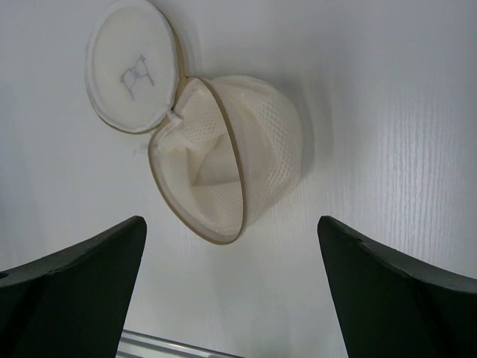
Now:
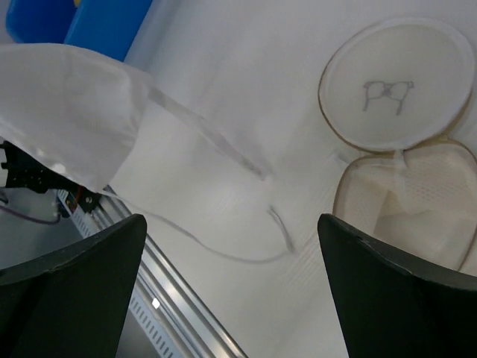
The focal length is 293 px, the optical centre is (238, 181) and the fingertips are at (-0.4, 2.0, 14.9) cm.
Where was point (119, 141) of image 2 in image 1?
out of view
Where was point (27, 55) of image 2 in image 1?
out of view
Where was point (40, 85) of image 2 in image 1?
out of view
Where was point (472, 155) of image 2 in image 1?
[201, 79]
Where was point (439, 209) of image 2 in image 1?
[224, 129]
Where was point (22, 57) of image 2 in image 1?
out of view
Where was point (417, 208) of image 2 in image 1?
[213, 141]
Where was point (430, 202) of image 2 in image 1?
[216, 129]
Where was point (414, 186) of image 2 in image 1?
[196, 128]
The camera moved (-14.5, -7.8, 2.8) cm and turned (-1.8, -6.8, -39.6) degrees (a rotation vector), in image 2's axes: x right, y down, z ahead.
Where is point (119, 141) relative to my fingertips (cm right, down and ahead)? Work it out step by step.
In image 1: out of view, so can't triangulate
Depth ≈ 26.6 cm
Right of the camera = (x − centre x) × depth / focal length = (119 − 238) × 26.6 / 293 = -10.8 cm
Down from the camera = (y − centre y) × depth / focal length = (141 − 181) × 26.6 / 293 = -3.6 cm
From the fingertips = (right, down, depth) − fingertips = (-10.8, -3.6, 26.6) − (-0.4, 2.0, 14.9) = (-10.4, -5.6, 11.7) cm
Between the fingers? no
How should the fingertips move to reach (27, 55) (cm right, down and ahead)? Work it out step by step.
In image 1: out of view, so can't triangulate
Depth ≈ 22.9 cm
Right of the camera ≈ -16.8 cm
Down from the camera ≈ -10.0 cm
From the fingertips = (right, down, depth) − fingertips = (-16.8, -10.0, 22.9) − (-0.4, 2.0, 14.9) = (-16.4, -12.0, 8.0) cm
Between the fingers? no
